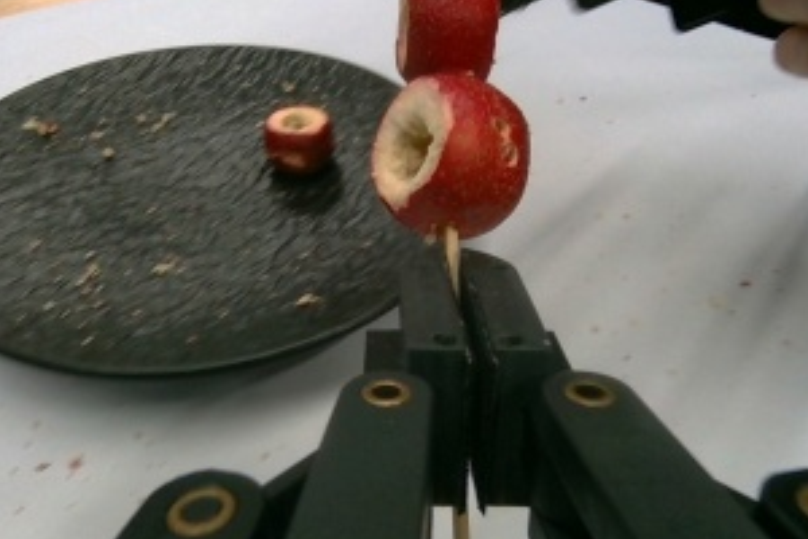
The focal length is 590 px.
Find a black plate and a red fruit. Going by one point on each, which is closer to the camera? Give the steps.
Black plate: at (149, 260), depth ≈ 20.8 cm
Red fruit: at (451, 146), depth ≈ 8.8 cm
Depths: 8.8 < 20.8
Closer: red fruit
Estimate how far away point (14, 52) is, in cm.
33.1
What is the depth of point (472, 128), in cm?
8.8
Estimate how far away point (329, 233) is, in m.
0.223
